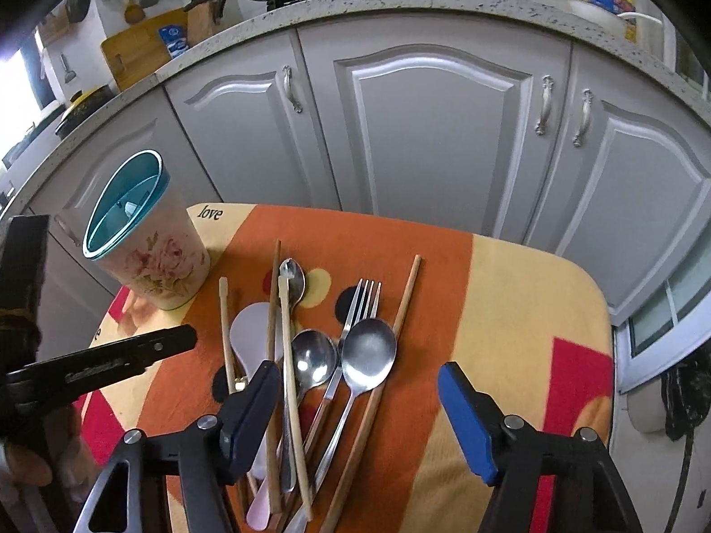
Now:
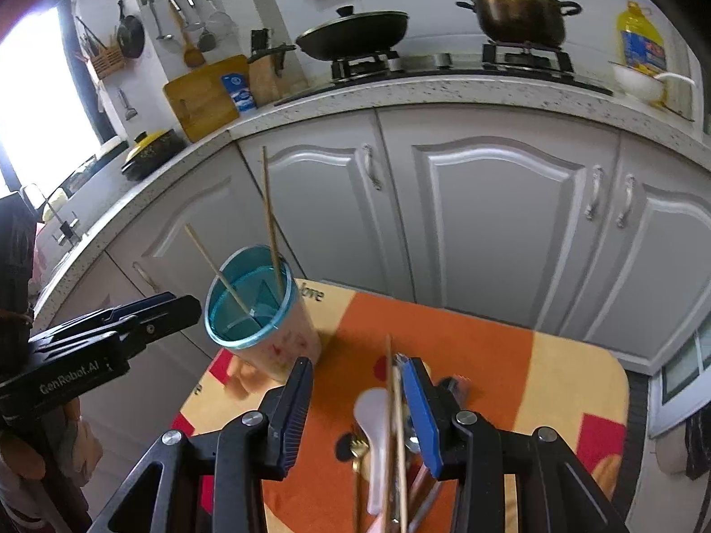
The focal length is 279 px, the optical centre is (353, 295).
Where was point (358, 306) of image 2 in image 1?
[255, 218]
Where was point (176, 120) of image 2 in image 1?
[111, 76]
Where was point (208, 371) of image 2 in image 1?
[108, 312]
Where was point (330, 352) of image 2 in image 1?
[218, 270]
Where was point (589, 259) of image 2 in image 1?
[542, 183]
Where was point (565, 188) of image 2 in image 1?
[510, 99]
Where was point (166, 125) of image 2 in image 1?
[101, 82]
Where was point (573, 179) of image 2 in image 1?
[518, 89]
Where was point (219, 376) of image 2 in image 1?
[115, 315]
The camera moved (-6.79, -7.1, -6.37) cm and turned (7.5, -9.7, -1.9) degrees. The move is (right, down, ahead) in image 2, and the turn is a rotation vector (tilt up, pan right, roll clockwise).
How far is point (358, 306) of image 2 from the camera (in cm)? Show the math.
In image 1: (255, 218)
Lens distortion: too large to triangulate
Depth by eye ≈ 40.9 cm
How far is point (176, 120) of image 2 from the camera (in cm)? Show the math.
In image 1: (111, 76)
Lens distortion: too large to triangulate
Depth by eye ≈ 70.2 cm
